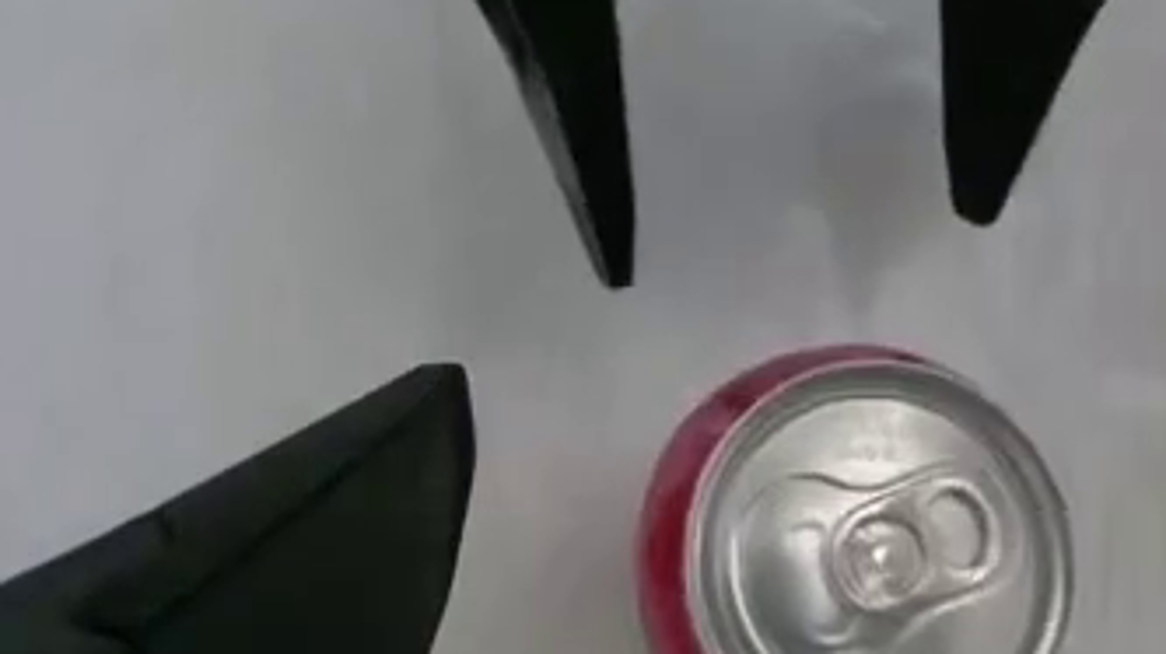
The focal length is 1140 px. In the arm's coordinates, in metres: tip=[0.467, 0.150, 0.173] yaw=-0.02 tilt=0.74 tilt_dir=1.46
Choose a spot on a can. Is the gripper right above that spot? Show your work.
Can: pixel (852, 519)
Where the gripper would land: (801, 512)
Offset right in the image ≈ 0.007 m
Offset up in the image ≈ -0.001 m
Image right, in the arm's axes = (cos(yaw), sin(yaw)) = (cos(-0.02), sin(-0.02)) = (1.000, -0.020)
Image up, in the arm's axes = (-sin(yaw), cos(yaw)) = (0.020, 1.000)
Move = offset right * image right + offset up * image up = 0.007 * (1.000, -0.020) + (-0.001) * (0.020, 1.000) = (0.007, -0.001) m
Target = tip + move = (0.467, 0.150) + (0.007, -0.001) = (0.474, 0.149) m
Distance to move = sqrt(0.007^2 + (-0.001)^2) = 0.007 m
Lined up (within 0.02 m)? 0.007 < 0.02, so yes
